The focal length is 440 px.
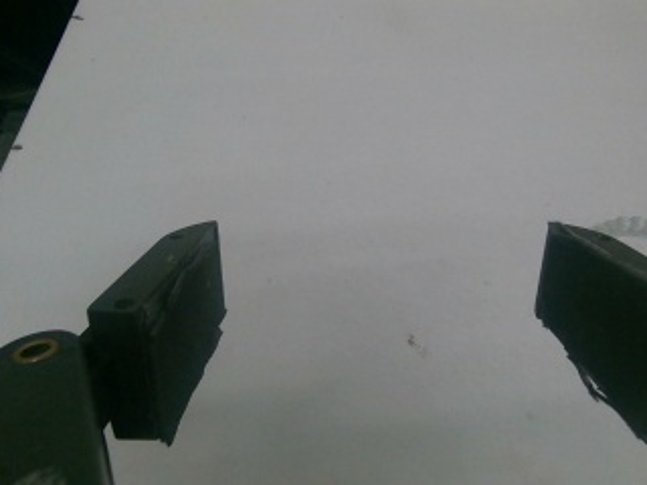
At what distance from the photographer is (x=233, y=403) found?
0.126 meters

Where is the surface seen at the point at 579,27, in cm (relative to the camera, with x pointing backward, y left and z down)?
(-28.4, -17.0, -14.3)

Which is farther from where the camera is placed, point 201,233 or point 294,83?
point 294,83

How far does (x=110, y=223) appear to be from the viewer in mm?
167

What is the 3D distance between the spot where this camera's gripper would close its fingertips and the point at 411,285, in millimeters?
44

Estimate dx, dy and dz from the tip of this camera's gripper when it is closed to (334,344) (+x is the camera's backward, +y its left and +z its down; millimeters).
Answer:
(-25, 10, 26)

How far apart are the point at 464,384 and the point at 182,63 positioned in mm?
212

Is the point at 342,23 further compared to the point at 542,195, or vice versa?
the point at 342,23

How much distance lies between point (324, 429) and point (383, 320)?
39 mm

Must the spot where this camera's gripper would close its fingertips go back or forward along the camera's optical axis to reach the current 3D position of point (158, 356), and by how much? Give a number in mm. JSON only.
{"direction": "back", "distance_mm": 43}

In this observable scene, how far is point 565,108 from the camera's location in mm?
222

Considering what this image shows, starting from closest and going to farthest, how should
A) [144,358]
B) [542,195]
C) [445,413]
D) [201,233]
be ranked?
[144,358] < [201,233] < [445,413] < [542,195]

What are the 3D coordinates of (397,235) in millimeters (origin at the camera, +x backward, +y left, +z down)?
(-165, -28, -3)

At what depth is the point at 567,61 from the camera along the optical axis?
25.3 cm

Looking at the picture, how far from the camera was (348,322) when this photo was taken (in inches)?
5.60

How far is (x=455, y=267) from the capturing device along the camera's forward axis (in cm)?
15.6

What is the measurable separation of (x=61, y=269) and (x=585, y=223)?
0.196 m

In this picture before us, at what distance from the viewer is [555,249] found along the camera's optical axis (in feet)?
0.300

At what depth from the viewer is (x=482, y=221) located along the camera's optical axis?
171 millimetres

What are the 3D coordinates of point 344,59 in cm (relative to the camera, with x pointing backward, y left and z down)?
(-24.5, -1.2, -10.3)

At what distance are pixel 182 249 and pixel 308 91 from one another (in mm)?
160

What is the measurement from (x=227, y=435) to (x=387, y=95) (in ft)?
0.572

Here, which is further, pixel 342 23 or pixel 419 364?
pixel 342 23

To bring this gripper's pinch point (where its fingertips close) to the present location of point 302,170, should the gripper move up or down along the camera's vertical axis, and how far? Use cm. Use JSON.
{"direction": "up", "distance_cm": 3.7}

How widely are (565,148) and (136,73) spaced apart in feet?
0.715

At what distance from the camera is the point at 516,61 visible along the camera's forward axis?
0.251 m

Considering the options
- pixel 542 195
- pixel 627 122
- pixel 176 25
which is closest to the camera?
pixel 542 195
